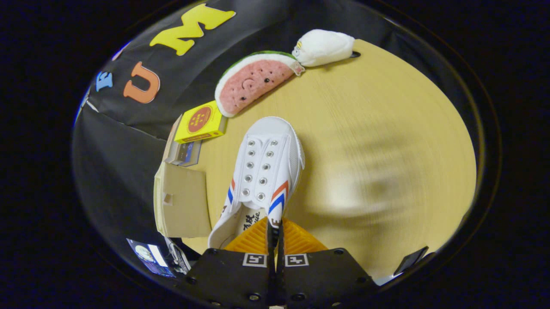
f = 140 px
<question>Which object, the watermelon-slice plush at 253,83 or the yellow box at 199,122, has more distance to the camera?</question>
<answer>Probably the yellow box.</answer>
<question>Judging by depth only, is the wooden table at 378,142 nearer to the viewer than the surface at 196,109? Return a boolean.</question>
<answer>True</answer>
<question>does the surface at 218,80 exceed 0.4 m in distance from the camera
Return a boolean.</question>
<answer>True</answer>
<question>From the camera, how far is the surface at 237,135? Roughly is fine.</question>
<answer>Looks like 41 cm.</answer>
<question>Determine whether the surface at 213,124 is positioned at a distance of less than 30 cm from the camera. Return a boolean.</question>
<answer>False</answer>
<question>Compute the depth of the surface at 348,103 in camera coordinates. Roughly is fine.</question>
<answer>I'd estimate 22 cm.</answer>
